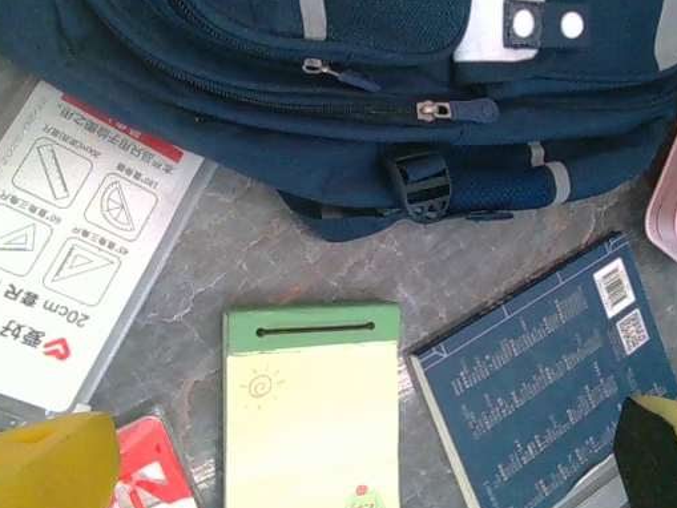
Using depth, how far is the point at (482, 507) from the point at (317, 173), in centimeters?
21.6 centimeters.
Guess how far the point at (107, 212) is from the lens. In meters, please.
0.234 meters.
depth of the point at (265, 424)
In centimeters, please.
25.3 centimeters.
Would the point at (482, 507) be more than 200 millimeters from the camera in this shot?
Yes.
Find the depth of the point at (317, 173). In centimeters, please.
23.8 centimeters.
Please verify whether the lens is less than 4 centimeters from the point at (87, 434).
No.
